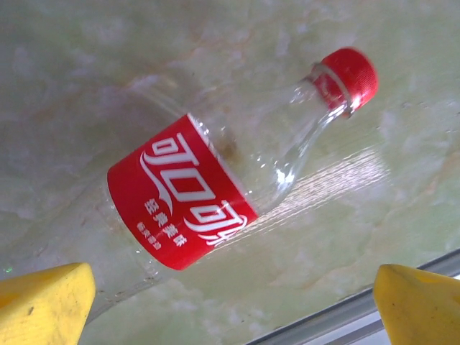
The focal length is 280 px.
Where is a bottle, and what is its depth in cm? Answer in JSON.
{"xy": [259, 141], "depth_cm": 17.3}
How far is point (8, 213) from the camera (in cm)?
16.5
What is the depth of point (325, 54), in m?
0.17
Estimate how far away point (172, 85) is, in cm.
16.1
